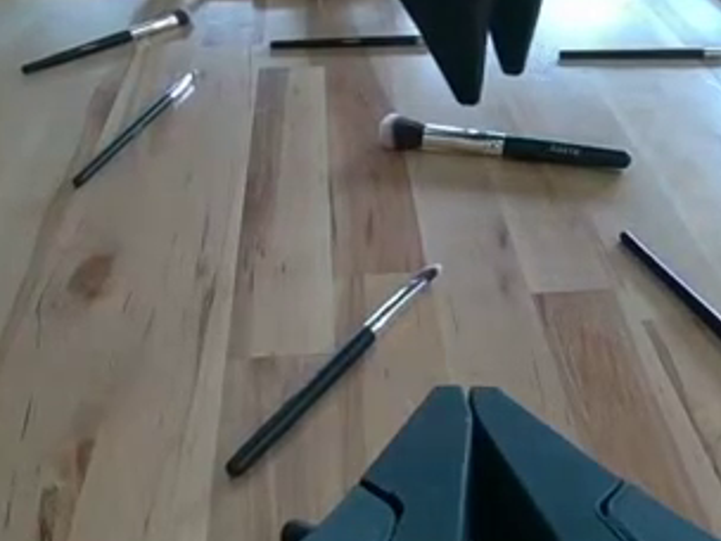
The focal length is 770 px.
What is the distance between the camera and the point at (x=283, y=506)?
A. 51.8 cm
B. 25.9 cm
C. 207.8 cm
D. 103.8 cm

B.

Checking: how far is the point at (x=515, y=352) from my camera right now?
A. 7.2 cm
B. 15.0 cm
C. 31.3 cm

C.

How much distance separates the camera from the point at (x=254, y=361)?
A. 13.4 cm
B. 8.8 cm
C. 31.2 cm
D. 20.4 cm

C.

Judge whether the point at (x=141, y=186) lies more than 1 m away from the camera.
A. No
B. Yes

A.

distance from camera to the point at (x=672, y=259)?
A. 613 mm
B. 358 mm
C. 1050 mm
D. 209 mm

B.

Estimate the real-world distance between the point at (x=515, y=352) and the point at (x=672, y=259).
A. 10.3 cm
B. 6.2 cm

A.

